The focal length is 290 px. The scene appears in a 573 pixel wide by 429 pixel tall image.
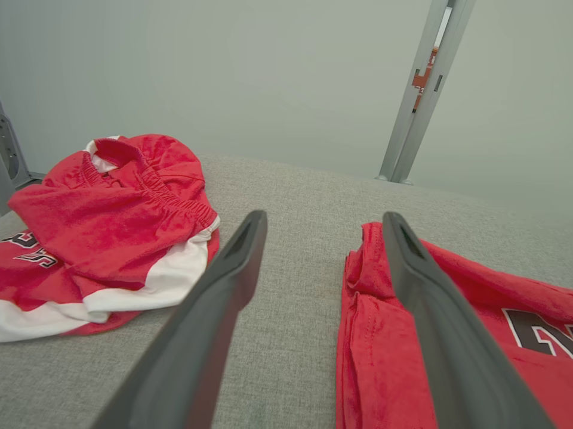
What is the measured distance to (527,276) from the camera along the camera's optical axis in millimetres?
269

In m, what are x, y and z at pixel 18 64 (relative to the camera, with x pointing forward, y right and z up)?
(0.701, -0.631, 0.354)

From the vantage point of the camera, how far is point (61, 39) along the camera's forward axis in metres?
0.657

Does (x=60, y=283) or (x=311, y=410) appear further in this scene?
(x=60, y=283)

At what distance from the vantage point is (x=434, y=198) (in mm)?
399

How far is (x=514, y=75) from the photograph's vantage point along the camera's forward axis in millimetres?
567

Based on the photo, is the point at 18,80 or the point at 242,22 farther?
the point at 18,80

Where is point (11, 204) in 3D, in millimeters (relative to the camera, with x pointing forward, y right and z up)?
(227, -203, 8)

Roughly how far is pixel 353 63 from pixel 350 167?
24.5cm

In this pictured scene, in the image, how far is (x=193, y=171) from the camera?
1.077 feet

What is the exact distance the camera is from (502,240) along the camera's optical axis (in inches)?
12.45

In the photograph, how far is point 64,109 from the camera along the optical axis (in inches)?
29.58

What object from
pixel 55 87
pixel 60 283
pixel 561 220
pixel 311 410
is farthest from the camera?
pixel 55 87

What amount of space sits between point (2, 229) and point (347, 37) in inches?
24.37

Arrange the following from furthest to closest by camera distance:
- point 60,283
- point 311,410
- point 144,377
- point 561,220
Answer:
point 561,220, point 60,283, point 311,410, point 144,377

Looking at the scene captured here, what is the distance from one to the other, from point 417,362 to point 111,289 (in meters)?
0.204

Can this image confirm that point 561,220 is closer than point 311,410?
No

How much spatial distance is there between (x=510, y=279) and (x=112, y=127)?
868 millimetres

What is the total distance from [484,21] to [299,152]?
480 mm

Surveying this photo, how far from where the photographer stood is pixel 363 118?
66.5 centimetres

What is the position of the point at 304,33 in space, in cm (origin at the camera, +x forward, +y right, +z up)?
(58.7, 3.8, 37.8)

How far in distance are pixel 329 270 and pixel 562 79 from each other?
731 millimetres

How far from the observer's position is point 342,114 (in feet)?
2.183
